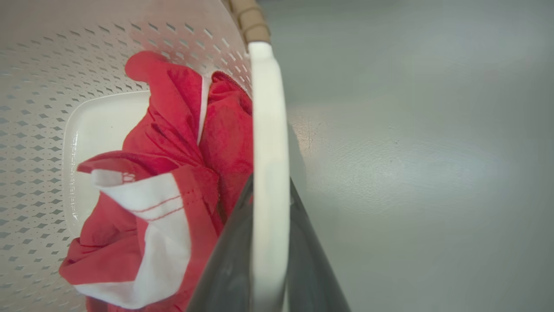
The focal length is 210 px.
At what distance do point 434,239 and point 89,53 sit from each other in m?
0.341

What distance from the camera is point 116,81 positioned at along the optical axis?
0.673ft

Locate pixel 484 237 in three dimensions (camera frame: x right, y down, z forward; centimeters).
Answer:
(19.0, 5.9, 18.6)

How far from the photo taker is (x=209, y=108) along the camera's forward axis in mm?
151

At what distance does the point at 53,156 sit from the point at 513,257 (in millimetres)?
471

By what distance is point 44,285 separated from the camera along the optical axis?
7.67 inches

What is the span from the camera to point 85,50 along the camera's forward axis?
0.539 ft

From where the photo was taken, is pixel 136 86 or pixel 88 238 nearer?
pixel 88 238

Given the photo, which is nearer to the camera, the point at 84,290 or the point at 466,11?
the point at 84,290

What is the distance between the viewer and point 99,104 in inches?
9.02

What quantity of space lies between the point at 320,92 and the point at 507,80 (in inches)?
6.83

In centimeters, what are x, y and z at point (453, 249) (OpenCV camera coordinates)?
(16.3, 7.1, 19.0)

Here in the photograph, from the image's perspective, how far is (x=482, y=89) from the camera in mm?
191

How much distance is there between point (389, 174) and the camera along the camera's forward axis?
0.202 meters

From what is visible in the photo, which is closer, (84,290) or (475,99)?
(84,290)

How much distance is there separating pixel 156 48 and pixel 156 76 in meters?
0.036

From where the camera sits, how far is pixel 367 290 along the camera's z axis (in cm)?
19.8

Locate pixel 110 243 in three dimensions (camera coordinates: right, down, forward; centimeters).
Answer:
(-12.3, 5.3, 15.5)

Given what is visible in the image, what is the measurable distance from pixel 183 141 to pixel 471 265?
26.5cm

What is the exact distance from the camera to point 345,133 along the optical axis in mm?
209

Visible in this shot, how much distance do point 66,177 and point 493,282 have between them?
450 millimetres
